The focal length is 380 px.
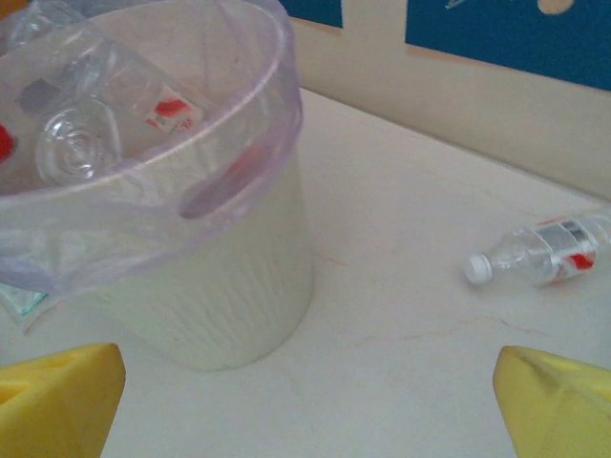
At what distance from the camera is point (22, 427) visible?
0.207ft

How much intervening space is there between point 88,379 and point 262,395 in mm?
347

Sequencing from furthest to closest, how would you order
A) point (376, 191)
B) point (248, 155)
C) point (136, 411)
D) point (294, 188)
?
point (376, 191) > point (136, 411) > point (294, 188) > point (248, 155)

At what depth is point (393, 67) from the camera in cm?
62.1

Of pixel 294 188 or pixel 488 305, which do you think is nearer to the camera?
pixel 294 188

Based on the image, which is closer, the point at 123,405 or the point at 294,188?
the point at 294,188

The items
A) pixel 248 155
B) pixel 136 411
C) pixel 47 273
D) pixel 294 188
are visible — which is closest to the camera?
pixel 47 273

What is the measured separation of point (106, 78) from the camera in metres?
0.339

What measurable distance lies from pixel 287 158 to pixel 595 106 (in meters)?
0.418

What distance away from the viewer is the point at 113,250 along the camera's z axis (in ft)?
0.656

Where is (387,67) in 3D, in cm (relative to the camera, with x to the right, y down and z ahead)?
(14.1, -27.3, 63.0)

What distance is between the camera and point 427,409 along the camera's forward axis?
14.36 inches

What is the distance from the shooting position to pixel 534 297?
42.0 centimetres

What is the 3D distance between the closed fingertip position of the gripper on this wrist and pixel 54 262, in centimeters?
16.0

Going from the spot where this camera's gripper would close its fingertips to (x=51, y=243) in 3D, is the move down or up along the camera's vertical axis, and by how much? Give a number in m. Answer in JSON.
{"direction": "up", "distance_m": 0.026}

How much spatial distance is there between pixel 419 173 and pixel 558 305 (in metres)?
0.258

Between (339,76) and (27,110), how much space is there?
542mm

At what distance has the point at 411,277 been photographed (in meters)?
0.461

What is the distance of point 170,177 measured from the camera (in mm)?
199

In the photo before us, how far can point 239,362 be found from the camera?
16.11 inches

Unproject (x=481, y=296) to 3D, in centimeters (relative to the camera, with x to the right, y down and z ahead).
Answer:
(20.5, 7.8, 43.1)

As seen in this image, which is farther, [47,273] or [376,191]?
[376,191]

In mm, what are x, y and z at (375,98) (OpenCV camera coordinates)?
(133, -240, 690)

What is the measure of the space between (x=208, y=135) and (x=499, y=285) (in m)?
0.384

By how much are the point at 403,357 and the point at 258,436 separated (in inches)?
6.69

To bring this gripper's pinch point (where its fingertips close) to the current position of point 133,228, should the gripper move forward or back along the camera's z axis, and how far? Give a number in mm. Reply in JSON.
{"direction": "forward", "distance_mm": 108}

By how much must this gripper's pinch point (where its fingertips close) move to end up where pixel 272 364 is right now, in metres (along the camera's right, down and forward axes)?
(-0.036, 0.117, 0.324)
